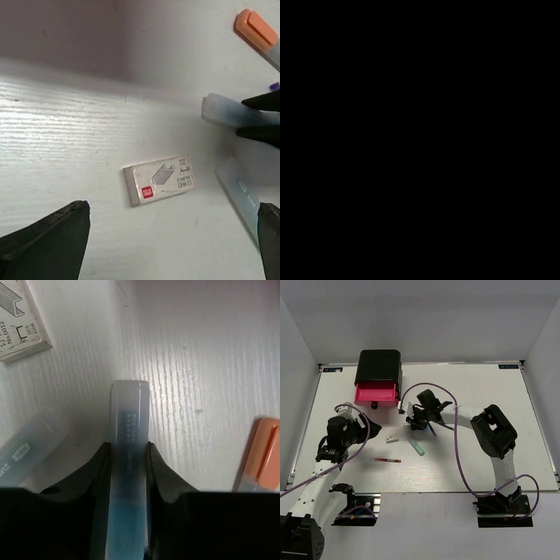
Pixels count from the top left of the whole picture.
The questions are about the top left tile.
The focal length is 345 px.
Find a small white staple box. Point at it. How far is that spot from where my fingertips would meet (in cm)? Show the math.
Where the fingertips would meet: pixel (171, 209), depth ≈ 14.9 cm
Small white staple box: pixel (160, 181), depth ≈ 26.9 cm
Ahead = object depth - fingertip depth = 26.9 - 14.9 = 12.0 cm
Right of the fingertips ≈ -1.3 cm
Down from the fingertips ≈ -0.9 cm
Straight-line distance = √(ahead² + right² + down²) = √(12.0² + (-1.3)² + (-0.9)²) = 12.1 cm
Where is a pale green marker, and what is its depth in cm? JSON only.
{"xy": [236, 197], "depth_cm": 32.9}
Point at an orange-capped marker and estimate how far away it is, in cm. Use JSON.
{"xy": [265, 39], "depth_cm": 34.5}
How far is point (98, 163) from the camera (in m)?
0.258
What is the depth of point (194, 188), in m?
0.306
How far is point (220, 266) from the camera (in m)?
0.319
